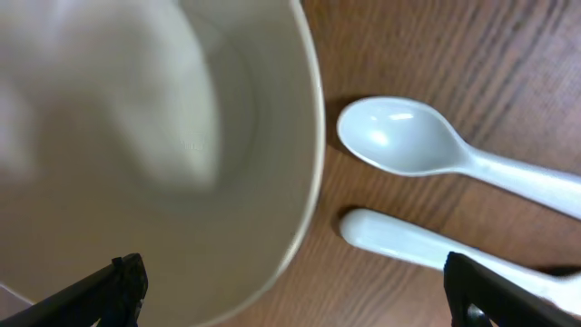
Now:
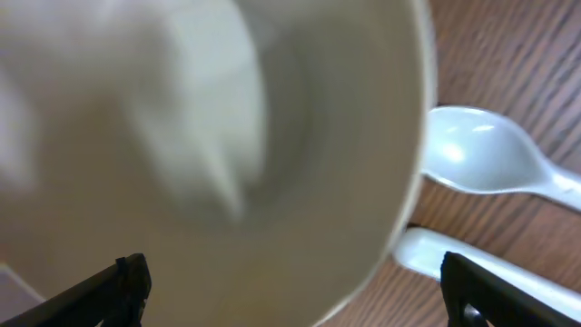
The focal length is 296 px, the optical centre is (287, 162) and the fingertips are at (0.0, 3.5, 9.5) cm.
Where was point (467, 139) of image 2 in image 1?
[393, 127]
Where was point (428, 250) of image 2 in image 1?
[372, 229]
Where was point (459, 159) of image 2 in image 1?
[389, 145]
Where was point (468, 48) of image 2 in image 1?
[394, 42]
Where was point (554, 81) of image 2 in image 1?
[470, 70]
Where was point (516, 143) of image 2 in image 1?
[439, 128]
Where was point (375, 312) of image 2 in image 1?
[333, 288]
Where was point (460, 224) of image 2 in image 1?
[400, 204]
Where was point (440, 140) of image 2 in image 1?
[372, 129]
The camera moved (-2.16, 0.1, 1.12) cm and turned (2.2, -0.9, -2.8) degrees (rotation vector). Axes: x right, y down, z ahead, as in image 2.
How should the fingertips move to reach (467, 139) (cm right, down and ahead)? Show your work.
Match in image 1: (393, 127)
Lens distortion: small
Without the rotation = (393, 127) rotated by (-2.2, 0.9, 2.8) degrees = (399, 144)
Parallax in x = 399 − 467 = -68 px
Pixels from centre = 399 − 287 = 112 px
Depth = (focal length × move right − pixels from centre × move ahead) ÷ parallax = (296 × (-2.16) − 112 × 1.12) ÷ (-68) = (-639.36 − 125.44) ÷ (-68) = -764.8 ÷ (-68) = 11.2 cm
Right of the camera = (x − centre x) × depth ÷ focal length = (467 − 287) × 11.2 ÷ 296 = 6.8 cm
Down from the camera = (y − centre y) × depth ÷ focal length = (139 − 162) × 11.2 ÷ 296 = -0.9 cm
Offset = (right, down, depth) − fingertips = (6.8, -0.9, 11.2) − (0.0, 3.5, 9.5) = (6.8, -4.4, 1.7) cm
Between the fingers? no
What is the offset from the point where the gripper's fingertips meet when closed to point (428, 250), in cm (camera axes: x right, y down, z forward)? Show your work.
Match in image 1: (372, 229)
Lens distortion: small
Without the rotation = (372, 229) rotated by (-2.2, 0.9, 2.8) degrees = (374, 246)
Parallax in x = 374 − 428 = -54 px
Pixels from centre = 374 − 287 = 87 px
Depth = (focal length × move right − pixels from centre × move ahead) ÷ parallax = (296 × (-2.16) − 87 × 1.12) ÷ (-54) = (-639.36 − 97.44) ÷ (-54) = -736.8 ÷ (-54) = 13.6 cm
Right of the camera = (x − centre x) × depth ÷ focal length = (428 − 287) × 13.6 ÷ 296 = 6.5 cm
Down from the camera = (y − centre y) × depth ÷ focal length = (250 − 162) × 13.6 ÷ 296 = 4.0 cm
Offset = (right, down, depth) − fingertips = (6.5, 4.0, 13.6) − (0.0, 3.5, 9.5) = (6.5, 0.5, 4.1) cm
Between the fingers? no
